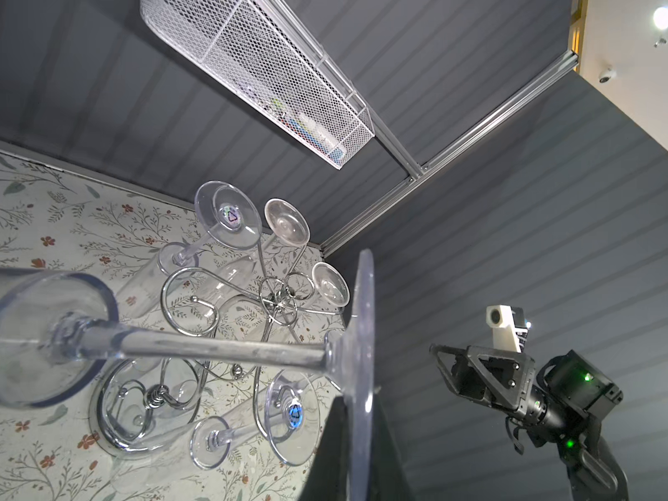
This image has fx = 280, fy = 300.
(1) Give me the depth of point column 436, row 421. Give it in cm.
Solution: 78.3 cm.
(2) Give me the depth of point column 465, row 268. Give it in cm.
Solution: 80.6 cm.
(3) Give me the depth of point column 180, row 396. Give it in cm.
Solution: 48.9 cm.
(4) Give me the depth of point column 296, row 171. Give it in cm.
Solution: 78.7 cm.
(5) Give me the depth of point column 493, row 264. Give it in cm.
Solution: 76.0 cm.
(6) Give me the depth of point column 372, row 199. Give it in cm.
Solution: 99.6 cm.
